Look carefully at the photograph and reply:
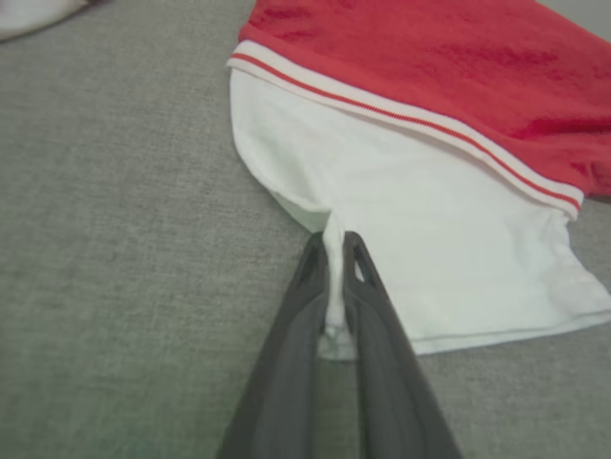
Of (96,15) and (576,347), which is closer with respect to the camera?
(576,347)

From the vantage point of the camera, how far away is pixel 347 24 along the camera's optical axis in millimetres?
147

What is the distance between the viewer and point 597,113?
0.147 meters

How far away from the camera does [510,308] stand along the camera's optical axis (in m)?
0.099

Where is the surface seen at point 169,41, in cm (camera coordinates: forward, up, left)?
(15.6, 9.2, 6.6)

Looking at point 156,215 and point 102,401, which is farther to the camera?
point 156,215

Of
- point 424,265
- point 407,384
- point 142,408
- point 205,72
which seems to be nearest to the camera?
point 407,384

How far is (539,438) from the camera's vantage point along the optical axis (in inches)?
3.30

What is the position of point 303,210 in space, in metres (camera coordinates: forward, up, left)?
(0.105, 0.007, 0.000)

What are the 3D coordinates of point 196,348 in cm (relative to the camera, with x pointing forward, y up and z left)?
(8.7, -3.2, 2.9)

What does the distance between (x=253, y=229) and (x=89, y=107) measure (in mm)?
82

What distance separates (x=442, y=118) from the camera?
134 mm

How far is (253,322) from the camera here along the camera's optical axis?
92 mm

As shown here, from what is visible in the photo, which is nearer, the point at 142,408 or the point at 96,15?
the point at 142,408

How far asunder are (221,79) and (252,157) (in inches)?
2.05

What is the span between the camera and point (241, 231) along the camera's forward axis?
0.105 meters

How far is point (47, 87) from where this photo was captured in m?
0.127

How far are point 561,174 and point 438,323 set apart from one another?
0.096 metres

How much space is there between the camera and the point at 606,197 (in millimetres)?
139

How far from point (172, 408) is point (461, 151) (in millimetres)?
137

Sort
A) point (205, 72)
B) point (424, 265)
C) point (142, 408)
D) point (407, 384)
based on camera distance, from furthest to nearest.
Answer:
point (205, 72)
point (424, 265)
point (142, 408)
point (407, 384)

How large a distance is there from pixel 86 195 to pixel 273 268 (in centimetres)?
6.4

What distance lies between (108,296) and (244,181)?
0.053m
